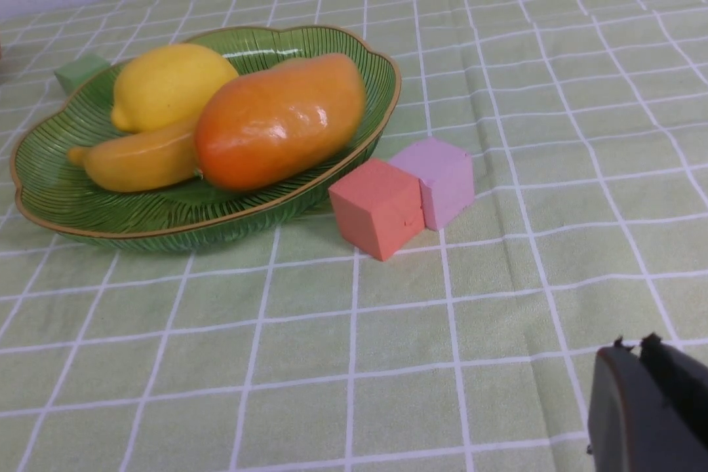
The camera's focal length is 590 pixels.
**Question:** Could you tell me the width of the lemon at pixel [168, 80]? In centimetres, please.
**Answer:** 4.9 centimetres

